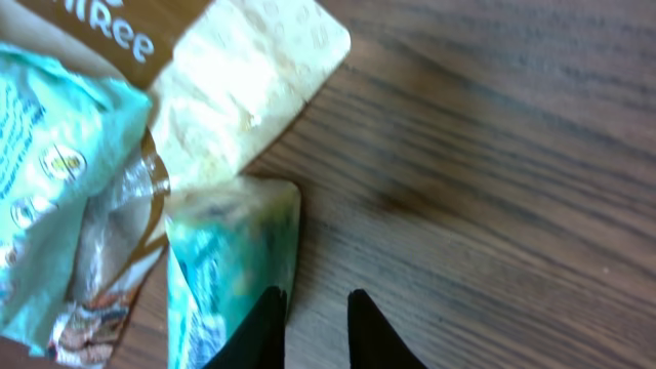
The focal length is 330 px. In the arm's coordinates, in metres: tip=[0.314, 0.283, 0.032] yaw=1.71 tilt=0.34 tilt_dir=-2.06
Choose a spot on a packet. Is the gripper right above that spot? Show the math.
Packet: pixel (74, 117)
Going straight down, the gripper lands at: (352, 249)
Offset right in the picture ≈ -0.077 m
Offset up in the picture ≈ 0.052 m
Picture right, in the arm's axes = (cos(yaw), sin(yaw)) = (cos(1.71), sin(1.71)) = (-0.139, 0.990)
Picture up, in the arm's axes = (-sin(yaw), cos(yaw)) = (-0.990, -0.139)
Move = offset right * picture right + offset up * picture up = -0.077 * (-0.139, 0.990) + 0.052 * (-0.990, -0.139) = (-0.041, -0.083) m
Goal = tip + move = (0.314, 0.283) + (-0.041, -0.083) = (0.273, 0.200) m
Distance to move = sqrt((-0.041)^2 + (-0.083)^2) = 0.093 m
Lined up (within 0.02 m)? 0.093 >= 0.02, so no
